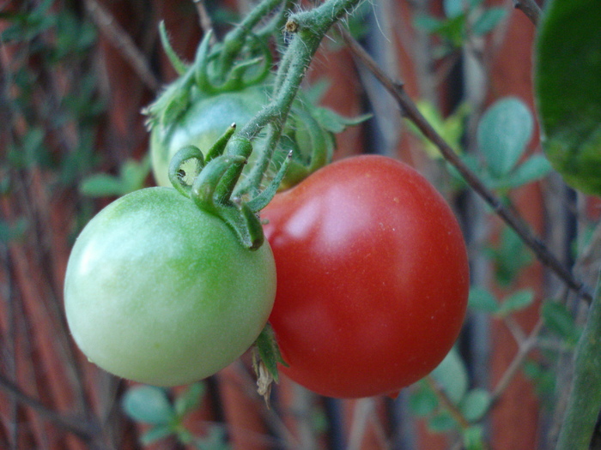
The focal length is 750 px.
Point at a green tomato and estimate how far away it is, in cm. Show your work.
Location: (166, 290)
Opposite edges: (68, 269), (270, 310)
Span in pixels = sqrt((270 - 68)^2 + (310 - 269)^2) = 206 px
True span ≈ 2.8 cm
Depth = focal length * true span / span in pixels = 750 * 2.8 / 206 = 10.2 cm
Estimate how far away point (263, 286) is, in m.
0.10
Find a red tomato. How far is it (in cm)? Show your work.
Location: (365, 277)
Opposite edges: (365, 395), (367, 155)
Span in pixels = sqrt((367 - 365)^2 + (395 - 155)^2) = 240 px
True span ≈ 3.7 cm
Depth = focal length * true span / span in pixels = 750 * 3.7 / 240 = 11.6 cm
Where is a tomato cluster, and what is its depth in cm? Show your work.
Location: (308, 271)
Opposite edges: (85, 230), (466, 281)
Span in pixels = sqrt((466 - 85)^2 + (281 - 230)^2) = 384 px
True span ≈ 5.9 cm
Depth = focal length * true span / span in pixels = 750 * 5.9 / 384 = 11.5 cm
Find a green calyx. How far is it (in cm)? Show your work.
Location: (209, 74)
Opposite edges: (143, 111), (265, 43)
Span in pixels = sqrt((265 - 143)^2 + (111 - 43)^2) = 140 px
True span ≈ 2.4 cm
Depth = focal length * true span / span in pixels = 750 * 2.4 / 140 = 12.9 cm
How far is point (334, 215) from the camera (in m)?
0.12
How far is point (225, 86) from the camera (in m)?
0.13
